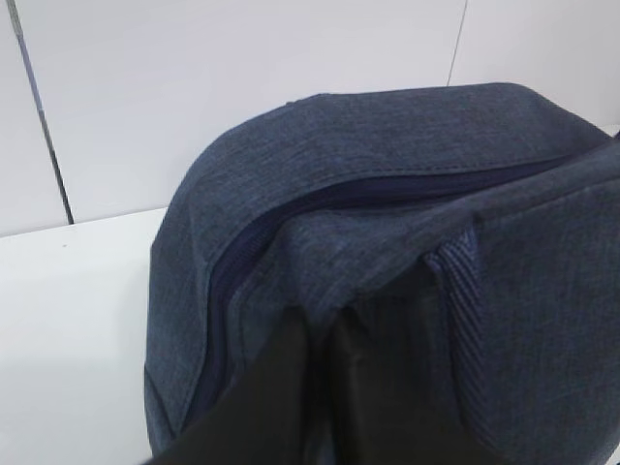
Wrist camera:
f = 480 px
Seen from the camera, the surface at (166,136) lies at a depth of 40.4 centimeters.
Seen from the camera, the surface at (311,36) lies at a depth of 40.9 centimeters.
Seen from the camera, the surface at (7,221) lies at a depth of 38.8 centimeters.
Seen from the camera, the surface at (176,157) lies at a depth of 41.6 centimeters.
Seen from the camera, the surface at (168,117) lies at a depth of 39.8 centimeters.
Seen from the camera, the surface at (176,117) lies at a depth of 40.0 centimeters.
